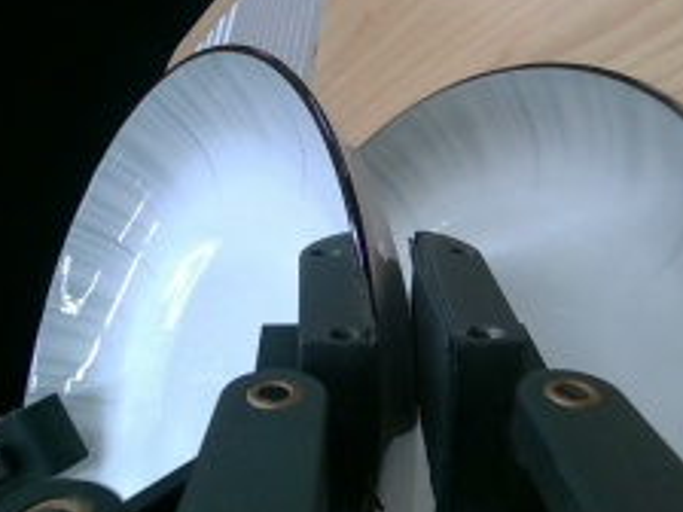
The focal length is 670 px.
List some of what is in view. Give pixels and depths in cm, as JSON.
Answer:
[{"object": "top plate", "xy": [190, 251], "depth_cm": 19.2}]

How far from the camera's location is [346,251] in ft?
0.313

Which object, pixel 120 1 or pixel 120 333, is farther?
pixel 120 1

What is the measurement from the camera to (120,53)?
50.17 inches

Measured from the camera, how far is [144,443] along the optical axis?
19.6 centimetres

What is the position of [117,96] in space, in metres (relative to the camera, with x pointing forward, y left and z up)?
(1.257, 0.429, 0.307)

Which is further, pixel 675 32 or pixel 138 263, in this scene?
pixel 138 263

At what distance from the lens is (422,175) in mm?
206

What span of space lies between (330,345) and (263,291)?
92 millimetres

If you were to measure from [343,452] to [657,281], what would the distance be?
10.6 cm

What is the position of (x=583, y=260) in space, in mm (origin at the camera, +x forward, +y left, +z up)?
(172, -63, -1)

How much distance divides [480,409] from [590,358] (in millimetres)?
99

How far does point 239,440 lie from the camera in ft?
0.202

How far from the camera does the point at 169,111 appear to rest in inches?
7.21

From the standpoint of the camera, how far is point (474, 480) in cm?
7.7

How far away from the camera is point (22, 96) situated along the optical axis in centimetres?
116.7

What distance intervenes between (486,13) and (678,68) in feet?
0.324

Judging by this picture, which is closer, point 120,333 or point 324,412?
point 324,412
